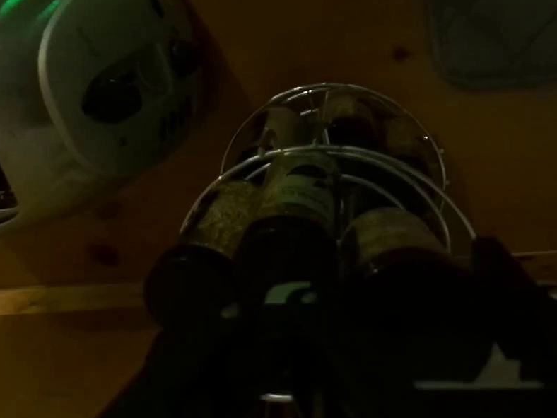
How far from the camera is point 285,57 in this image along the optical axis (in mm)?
406

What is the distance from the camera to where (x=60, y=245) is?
0.52 metres

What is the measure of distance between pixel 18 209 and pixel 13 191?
0.037 ft

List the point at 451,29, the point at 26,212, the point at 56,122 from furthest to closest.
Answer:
the point at 451,29 > the point at 26,212 > the point at 56,122

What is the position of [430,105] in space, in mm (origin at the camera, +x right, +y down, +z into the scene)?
(123, -84, 411)

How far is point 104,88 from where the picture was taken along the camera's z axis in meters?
0.28

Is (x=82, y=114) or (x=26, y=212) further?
(x=26, y=212)

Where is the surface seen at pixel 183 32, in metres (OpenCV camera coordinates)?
(-0.065, -0.122, 0.365)

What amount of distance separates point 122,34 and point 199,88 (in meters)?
0.10

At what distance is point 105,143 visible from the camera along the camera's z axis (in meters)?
0.28

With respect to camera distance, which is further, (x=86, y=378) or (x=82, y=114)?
(x=86, y=378)

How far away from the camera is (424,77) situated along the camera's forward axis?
0.40m

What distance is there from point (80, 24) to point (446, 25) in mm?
250

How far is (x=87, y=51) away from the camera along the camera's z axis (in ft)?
0.89

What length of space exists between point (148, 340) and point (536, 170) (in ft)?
1.19

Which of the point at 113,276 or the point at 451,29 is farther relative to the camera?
the point at 113,276

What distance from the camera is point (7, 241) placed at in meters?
0.53

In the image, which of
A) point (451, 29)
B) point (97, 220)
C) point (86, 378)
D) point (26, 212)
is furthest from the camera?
point (97, 220)

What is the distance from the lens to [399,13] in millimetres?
380

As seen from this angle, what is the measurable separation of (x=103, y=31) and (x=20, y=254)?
32.9cm

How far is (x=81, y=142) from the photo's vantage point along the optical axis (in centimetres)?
27.3

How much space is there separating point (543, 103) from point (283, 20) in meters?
0.21

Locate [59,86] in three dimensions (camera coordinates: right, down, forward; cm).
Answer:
(-10.6, -5.9, 25.9)
